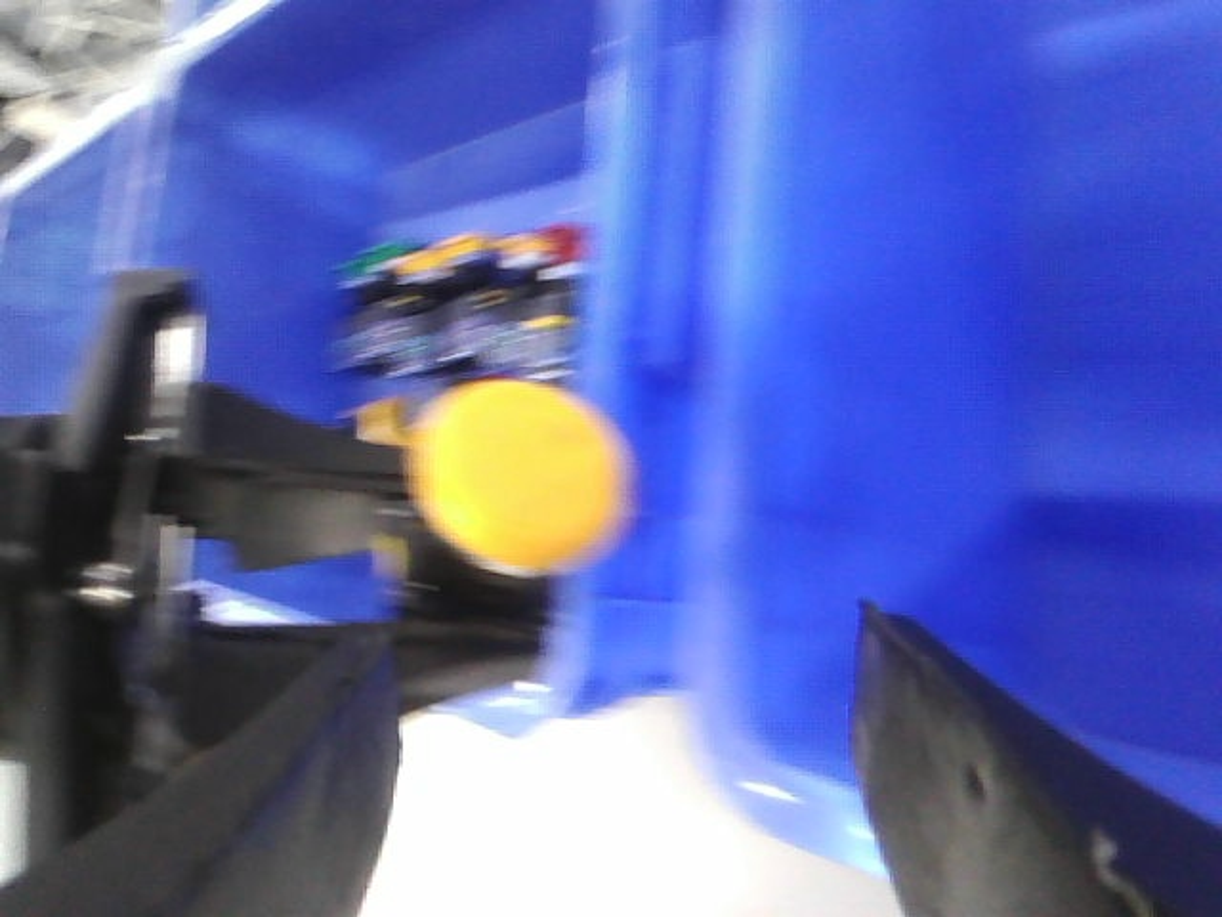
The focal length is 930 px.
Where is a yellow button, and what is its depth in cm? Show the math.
Location: (520, 469)
Edge pixels: (506, 566), (534, 383)
Span in the image = √((534 - 506)² + (566 - 383)²) = 185 px
Physical span ≈ 3.4 cm
Depth = focal length × physical span / span in the image = 930 × 3.4 / 185 = 17.1 cm
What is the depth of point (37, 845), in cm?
17.8
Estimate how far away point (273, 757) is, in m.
0.085
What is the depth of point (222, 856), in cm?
7.1
